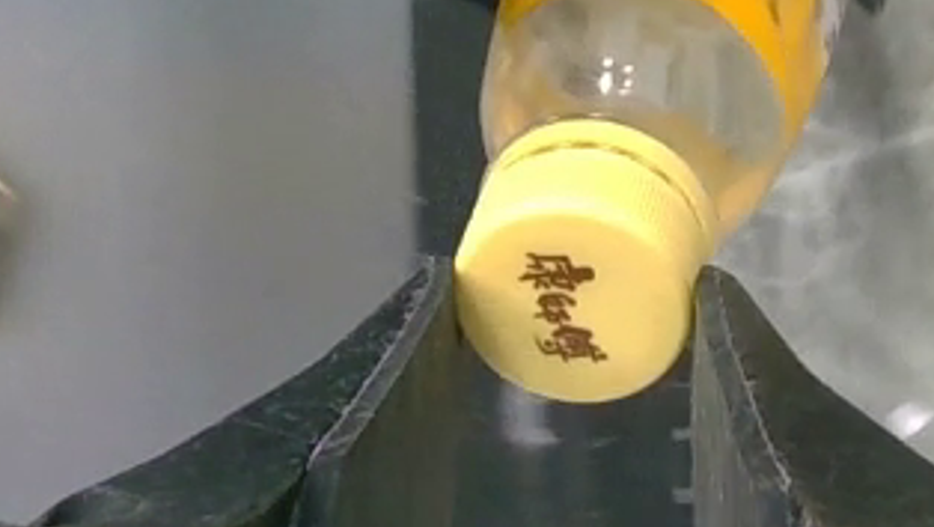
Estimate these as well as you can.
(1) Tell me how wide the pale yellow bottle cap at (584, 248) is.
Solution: 2.7 centimeters
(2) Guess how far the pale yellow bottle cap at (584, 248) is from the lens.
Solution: 13.5 centimeters
